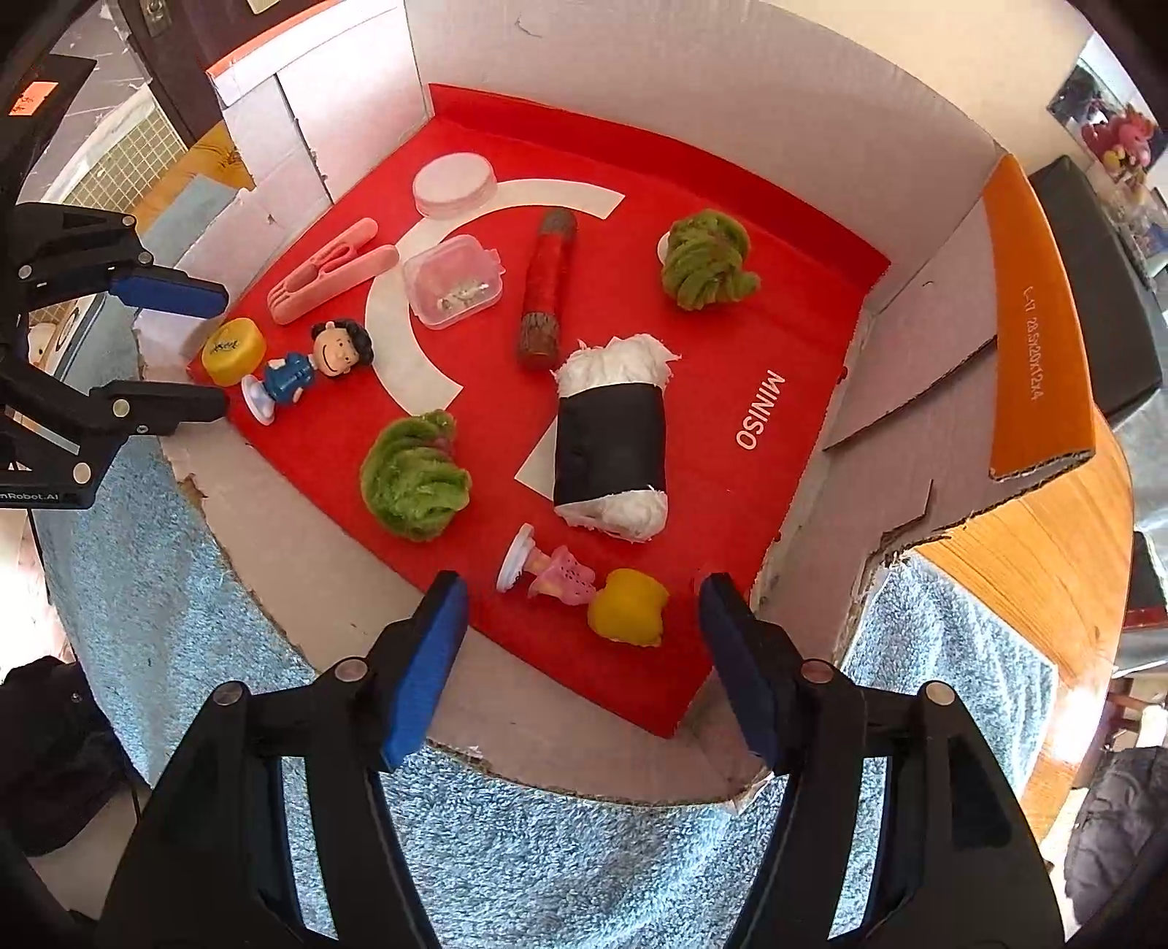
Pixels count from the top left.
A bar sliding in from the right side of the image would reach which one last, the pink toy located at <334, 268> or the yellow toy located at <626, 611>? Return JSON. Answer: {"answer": "the pink toy"}
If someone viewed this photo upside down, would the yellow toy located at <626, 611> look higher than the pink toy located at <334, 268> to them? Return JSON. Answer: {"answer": "yes"}
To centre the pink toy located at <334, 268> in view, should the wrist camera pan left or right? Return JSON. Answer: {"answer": "left"}
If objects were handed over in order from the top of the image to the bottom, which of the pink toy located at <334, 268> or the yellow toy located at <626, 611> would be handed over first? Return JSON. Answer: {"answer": "the pink toy"}
